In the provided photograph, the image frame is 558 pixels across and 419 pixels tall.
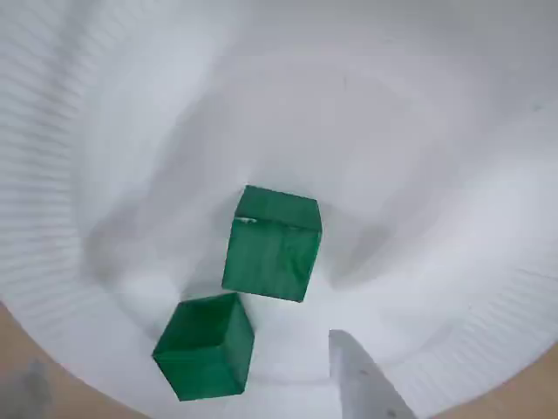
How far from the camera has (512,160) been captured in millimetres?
79

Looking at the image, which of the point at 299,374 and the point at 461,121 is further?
the point at 299,374

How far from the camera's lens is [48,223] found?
87 mm

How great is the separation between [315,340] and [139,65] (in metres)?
0.10

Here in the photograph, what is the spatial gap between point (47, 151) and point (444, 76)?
0.10 metres

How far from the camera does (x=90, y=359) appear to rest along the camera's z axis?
0.352ft

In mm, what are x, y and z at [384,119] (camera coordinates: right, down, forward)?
(33, -28, 77)

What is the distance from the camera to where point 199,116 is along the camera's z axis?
78 mm

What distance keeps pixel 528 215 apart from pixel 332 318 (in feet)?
0.20

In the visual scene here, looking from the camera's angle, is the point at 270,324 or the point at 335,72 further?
the point at 270,324

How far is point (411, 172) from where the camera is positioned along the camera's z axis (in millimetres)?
81

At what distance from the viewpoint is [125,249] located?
0.09m

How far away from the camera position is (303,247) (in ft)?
0.22

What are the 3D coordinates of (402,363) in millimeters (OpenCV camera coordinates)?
(51, 46, 104)

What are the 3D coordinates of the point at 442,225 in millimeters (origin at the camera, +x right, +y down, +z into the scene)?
(53, -1, 86)

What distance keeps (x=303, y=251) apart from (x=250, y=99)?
1.61 inches

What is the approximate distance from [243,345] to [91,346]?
55 mm

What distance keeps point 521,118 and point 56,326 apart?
0.15m

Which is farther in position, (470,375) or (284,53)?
(470,375)

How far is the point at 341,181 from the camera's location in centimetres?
8.2

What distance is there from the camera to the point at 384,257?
91 millimetres
